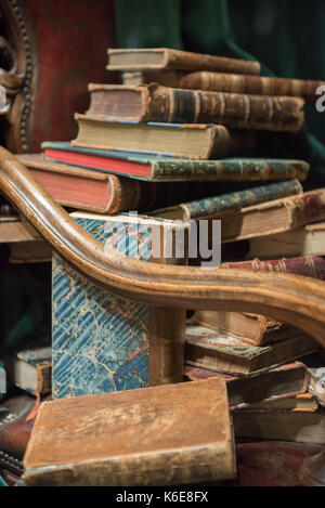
[INFO] est. length of the light brown book at (x=196, y=107): 0.221 m
[INFO] true width of the blue fabric book cover at (x=100, y=320): 0.132 m
[INFO] range the book lying flat at (x=176, y=165) to the light brown book at (x=196, y=107): 0.097 m
